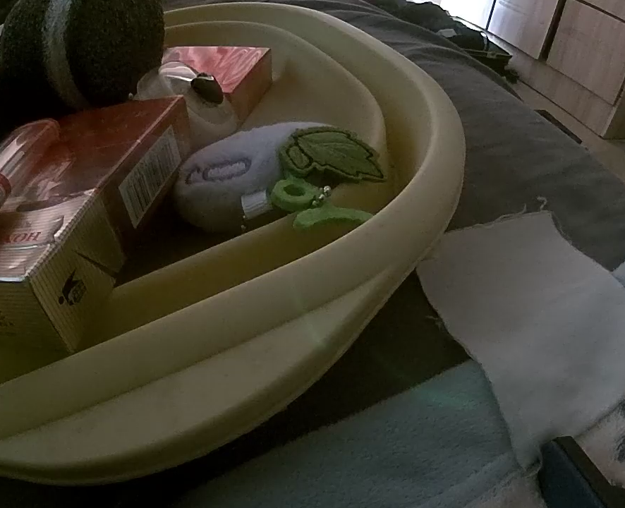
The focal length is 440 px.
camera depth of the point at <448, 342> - 13cm
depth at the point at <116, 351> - 8cm
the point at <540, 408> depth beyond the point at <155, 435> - 3cm
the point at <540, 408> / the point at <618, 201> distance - 14cm
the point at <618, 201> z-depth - 18cm
